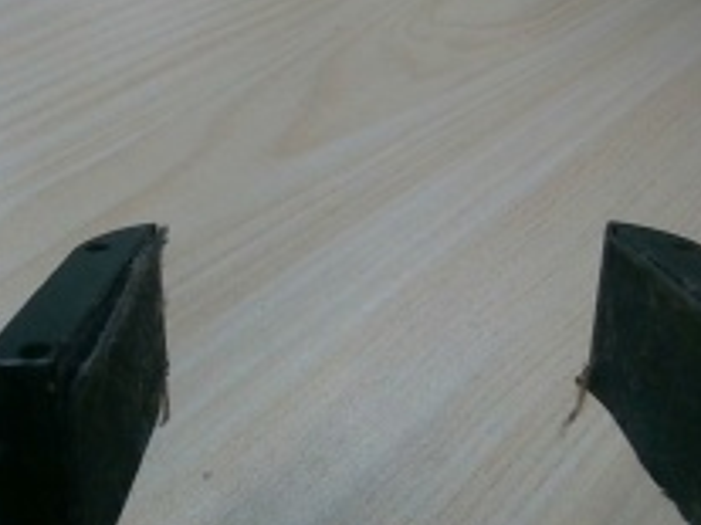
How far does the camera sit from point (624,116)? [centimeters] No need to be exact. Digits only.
22
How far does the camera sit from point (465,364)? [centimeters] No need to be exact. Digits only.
16
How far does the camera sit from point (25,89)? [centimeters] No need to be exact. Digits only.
20
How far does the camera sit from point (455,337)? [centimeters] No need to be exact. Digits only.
16
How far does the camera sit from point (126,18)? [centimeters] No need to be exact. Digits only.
23
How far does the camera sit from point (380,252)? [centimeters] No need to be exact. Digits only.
18
